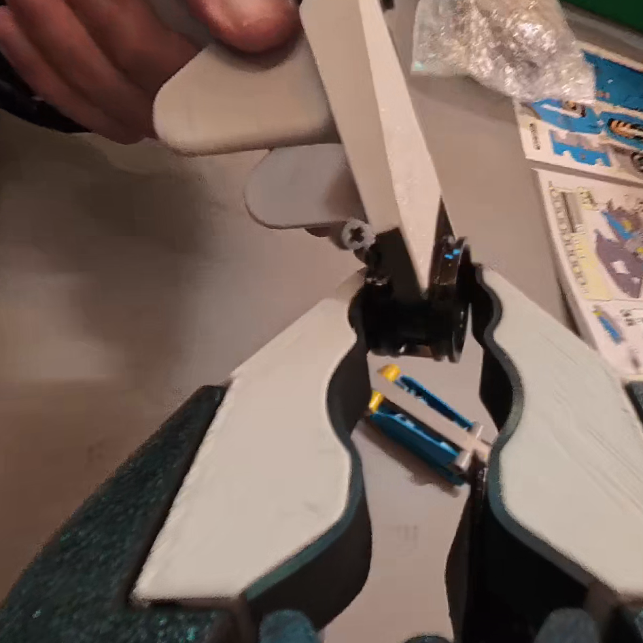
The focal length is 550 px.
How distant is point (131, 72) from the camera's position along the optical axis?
0.171m

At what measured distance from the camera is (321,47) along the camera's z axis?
113mm

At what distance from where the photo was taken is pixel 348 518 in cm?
7.2

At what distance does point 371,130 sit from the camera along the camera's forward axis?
111 millimetres

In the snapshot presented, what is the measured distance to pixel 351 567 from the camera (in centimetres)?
7.4

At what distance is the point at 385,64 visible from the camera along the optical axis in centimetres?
11.2

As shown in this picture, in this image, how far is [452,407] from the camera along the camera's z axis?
0.244 metres
